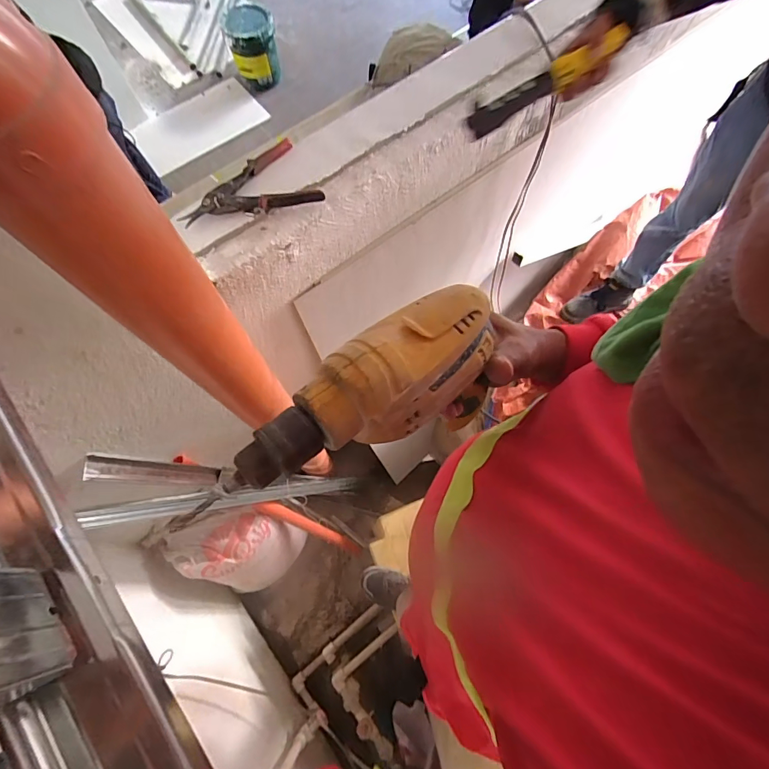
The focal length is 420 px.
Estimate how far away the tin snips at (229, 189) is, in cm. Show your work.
Edges: (179, 218), (288, 151)
Real size ≈ 21.5 cm
Apparent size = √((288 - 179)² + (218 - 151)²) = 128 px
Distance from the camera = focal length · real size / apparent size = 420 · 21.5 / 128 = 70.5 cm
